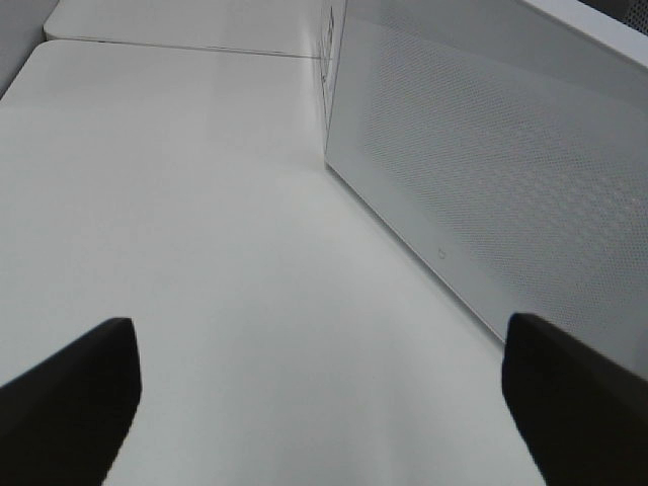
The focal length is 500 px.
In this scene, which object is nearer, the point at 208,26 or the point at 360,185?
the point at 360,185

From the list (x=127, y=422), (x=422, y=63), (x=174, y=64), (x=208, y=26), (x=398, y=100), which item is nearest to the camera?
(x=127, y=422)

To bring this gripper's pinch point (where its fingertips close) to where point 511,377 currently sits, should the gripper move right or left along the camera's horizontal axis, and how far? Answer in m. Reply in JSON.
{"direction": "right", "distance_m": 0.044}

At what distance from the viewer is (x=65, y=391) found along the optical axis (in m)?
0.09

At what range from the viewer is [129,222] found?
467 millimetres

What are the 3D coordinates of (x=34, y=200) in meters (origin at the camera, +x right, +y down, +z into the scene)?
(-0.269, -0.019, 0.473)

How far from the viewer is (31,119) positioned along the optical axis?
0.55 metres

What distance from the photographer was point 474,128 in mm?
355

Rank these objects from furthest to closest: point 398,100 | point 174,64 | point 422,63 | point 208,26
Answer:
point 208,26 > point 174,64 > point 398,100 > point 422,63

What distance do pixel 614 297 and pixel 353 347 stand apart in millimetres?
186

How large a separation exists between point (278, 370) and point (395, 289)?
0.418 feet

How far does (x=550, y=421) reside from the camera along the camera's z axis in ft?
0.33

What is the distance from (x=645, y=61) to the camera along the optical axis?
0.25 meters

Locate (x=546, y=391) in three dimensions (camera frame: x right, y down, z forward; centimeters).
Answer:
(4.5, 3.5, 10.2)

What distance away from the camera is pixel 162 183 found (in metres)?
0.51

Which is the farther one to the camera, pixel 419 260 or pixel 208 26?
pixel 208 26

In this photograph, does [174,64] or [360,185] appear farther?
[174,64]

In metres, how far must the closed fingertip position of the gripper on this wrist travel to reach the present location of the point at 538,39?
0.25

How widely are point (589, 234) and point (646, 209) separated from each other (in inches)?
1.57

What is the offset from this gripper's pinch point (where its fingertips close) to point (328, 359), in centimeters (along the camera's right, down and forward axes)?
(0.5, 7.6, 26.9)

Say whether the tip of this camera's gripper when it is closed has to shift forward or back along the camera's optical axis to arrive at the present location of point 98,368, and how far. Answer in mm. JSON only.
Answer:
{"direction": "back", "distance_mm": 21}

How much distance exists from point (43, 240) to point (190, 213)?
5.01 inches

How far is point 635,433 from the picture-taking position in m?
0.08

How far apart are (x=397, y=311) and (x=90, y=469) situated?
1.143 ft

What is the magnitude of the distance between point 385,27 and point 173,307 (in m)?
0.28

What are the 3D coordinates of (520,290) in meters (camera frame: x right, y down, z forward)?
(0.149, 0.052, 0.377)

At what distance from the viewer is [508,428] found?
14.45 inches
